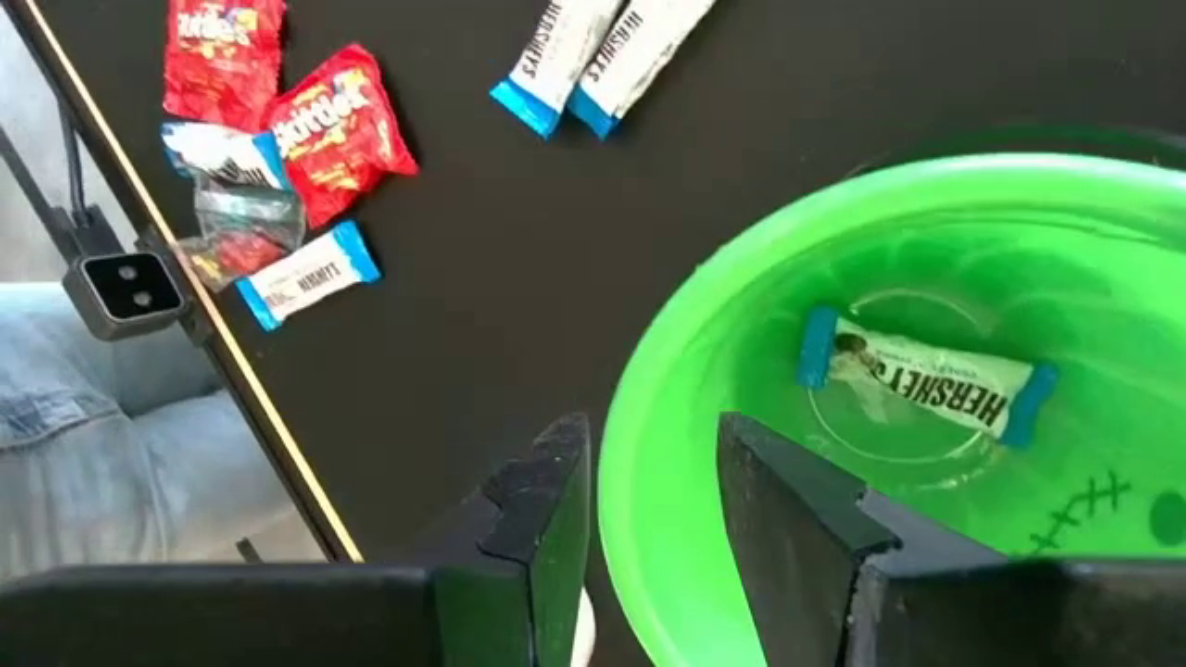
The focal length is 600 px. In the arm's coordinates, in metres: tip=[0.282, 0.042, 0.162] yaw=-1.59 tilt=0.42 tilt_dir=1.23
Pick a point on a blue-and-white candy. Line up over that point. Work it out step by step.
Blue-and-white candy: pixel (927, 378)
Where the gripper would land: (776, 303)
Error right in the image ≈ 0.059 m
Error up in the image ≈ -0.026 m
Image right, in the arm's axes = (cos(yaw), sin(yaw)) = (cos(-1.59), sin(-1.59)) = (-0.019, -1.000)
Image up, in the arm's axes = (-sin(yaw), cos(yaw)) = (1.000, -0.019)
Move = error right * image right + error up * image up = 0.059 * (-0.019, -1.000) + (-0.026) * (1.000, -0.019) = (-0.027, -0.059) m
New position = tip + move = (0.282, 0.042) + (-0.027, -0.059) = (0.255, -0.017) m
Length of the move = sqrt((-0.027)^2 + (-0.059)^2) = 0.065 m
Lined up already (within 0.02 m)? 0.065 >= 0.02, so no
